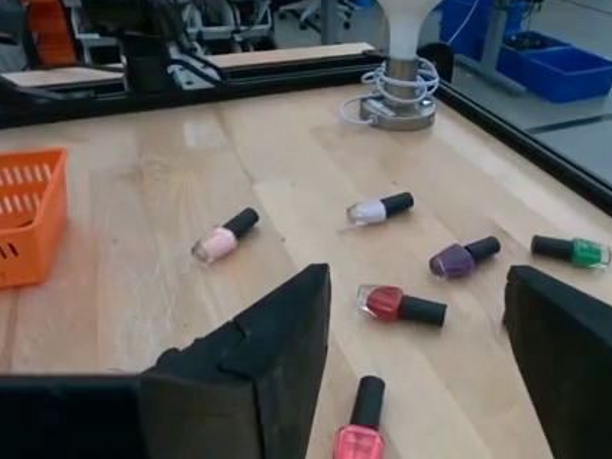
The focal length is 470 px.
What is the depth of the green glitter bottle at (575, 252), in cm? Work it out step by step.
Real size ≈ 6.4 cm
Edge pixels: (531, 249), (611, 255)
Size in pixels = sqrt((611 - 531)^2 + (255 - 249)^2) = 80 px
Depth = focal length * real size / size in pixels = 470 * 6.4 / 80 = 37.6 cm
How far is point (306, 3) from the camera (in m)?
3.539
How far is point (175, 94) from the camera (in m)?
0.583
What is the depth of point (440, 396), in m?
0.281
